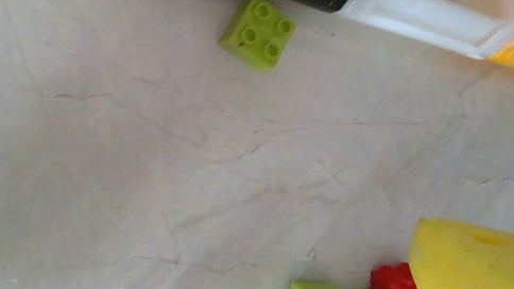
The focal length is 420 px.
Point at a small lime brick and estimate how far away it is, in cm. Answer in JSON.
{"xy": [259, 32], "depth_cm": 23.7}
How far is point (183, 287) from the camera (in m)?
0.238
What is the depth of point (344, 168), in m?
0.275
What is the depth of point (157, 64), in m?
0.237
